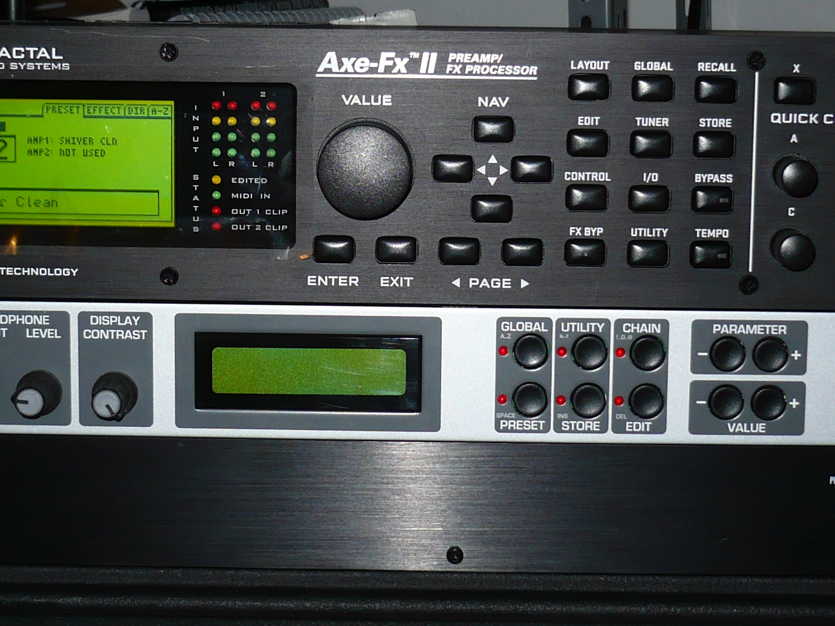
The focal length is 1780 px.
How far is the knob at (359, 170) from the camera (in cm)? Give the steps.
Edges: (364, 121), (364, 220)
Real size ≈ 3.2 cm
Size in pixels = 220 − 121 = 99 px
Depth = focal length × real size / size in pixels = 1780 × 3.2 / 99 = 57.5 cm
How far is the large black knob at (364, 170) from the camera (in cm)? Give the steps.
Edges: (364, 121), (364, 219)
Real size ≈ 3.1 cm
Size in pixels = 219 − 121 = 98 px
Depth = focal length × real size / size in pixels = 1780 × 3.1 / 98 = 56.3 cm
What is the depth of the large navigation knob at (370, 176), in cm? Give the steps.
Edges: (364, 121), (364, 220)
Real size ≈ 3.2 cm
Size in pixels = 220 − 121 = 99 px
Depth = focal length × real size / size in pixels = 1780 × 3.2 / 99 = 57.5 cm
